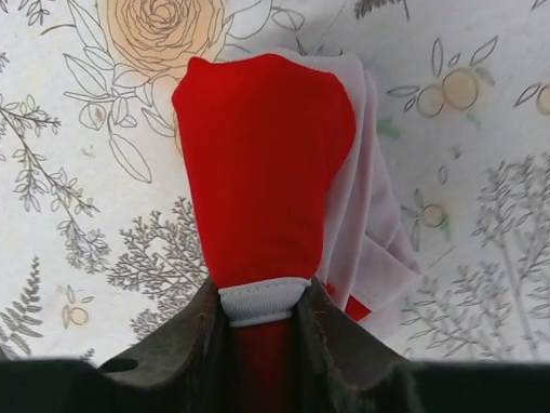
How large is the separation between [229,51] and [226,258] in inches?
2.99

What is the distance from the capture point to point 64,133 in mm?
161

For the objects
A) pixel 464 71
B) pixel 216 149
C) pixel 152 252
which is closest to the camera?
pixel 216 149

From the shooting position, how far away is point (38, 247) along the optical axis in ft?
0.568

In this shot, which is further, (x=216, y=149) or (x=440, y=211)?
(x=440, y=211)

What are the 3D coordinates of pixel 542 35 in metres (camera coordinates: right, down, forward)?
(0.084, -0.053, 0.148)

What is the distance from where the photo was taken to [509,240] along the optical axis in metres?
0.167

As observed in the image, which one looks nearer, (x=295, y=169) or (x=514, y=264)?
(x=295, y=169)

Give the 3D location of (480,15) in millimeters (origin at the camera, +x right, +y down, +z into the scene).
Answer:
(64, -59, 147)

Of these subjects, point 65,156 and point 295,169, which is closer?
point 295,169

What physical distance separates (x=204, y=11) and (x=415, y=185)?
0.296ft

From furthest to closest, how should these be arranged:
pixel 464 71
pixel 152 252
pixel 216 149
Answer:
1. pixel 152 252
2. pixel 464 71
3. pixel 216 149

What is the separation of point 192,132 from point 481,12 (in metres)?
0.100

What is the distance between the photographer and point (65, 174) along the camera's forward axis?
165mm

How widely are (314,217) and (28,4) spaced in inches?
4.64

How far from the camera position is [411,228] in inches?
6.56

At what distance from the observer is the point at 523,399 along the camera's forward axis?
3.2cm

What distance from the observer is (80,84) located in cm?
15.7

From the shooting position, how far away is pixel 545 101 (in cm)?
15.3

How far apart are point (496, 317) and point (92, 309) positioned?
15.5cm

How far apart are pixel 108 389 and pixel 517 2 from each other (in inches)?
6.36

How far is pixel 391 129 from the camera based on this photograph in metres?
0.158

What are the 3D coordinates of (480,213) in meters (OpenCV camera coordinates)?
(0.072, 0.003, 0.164)
